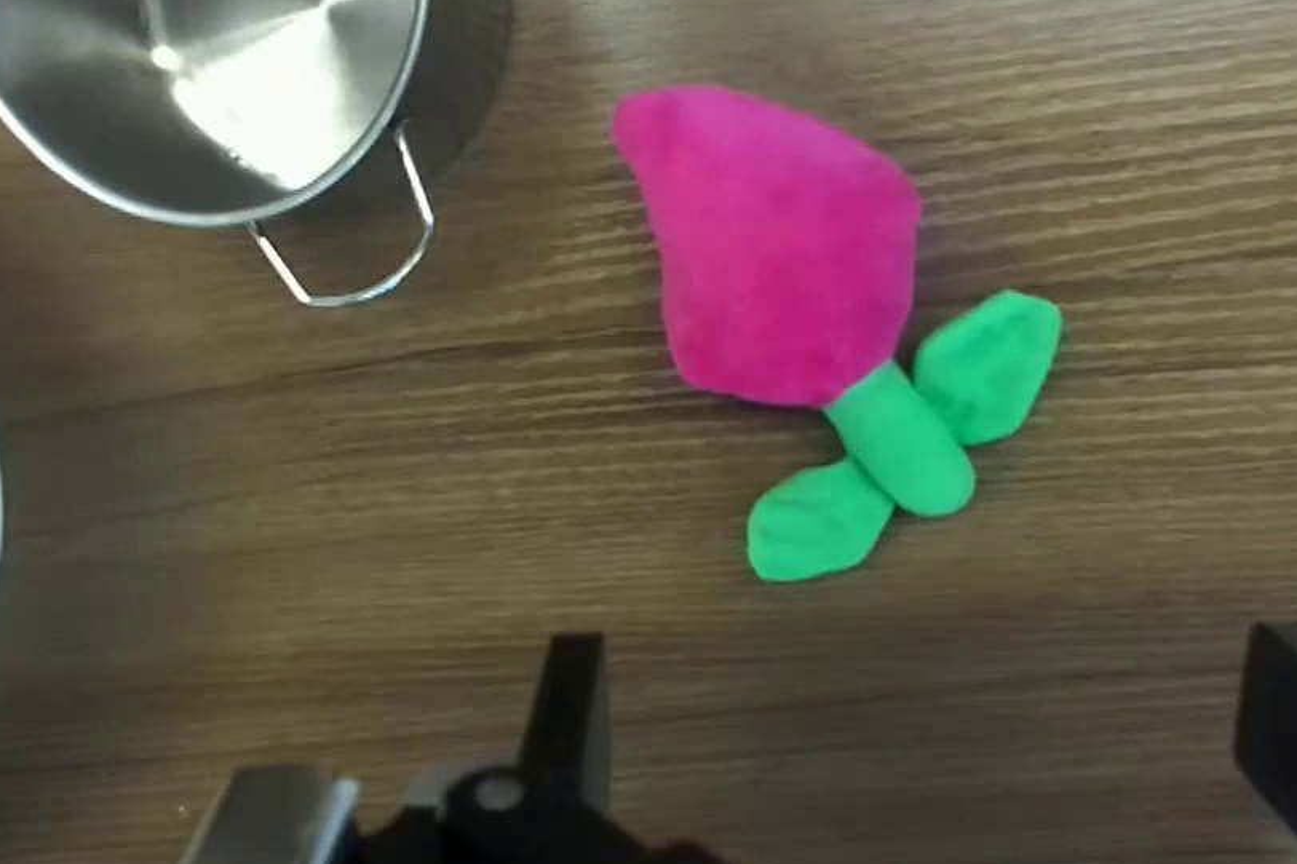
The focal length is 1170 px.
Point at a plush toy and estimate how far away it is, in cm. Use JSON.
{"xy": [781, 208], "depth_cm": 23.7}
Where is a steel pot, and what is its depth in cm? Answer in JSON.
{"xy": [198, 88], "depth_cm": 27.7}
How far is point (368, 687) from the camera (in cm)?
31.9
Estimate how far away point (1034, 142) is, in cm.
26.4
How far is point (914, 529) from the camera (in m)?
0.29
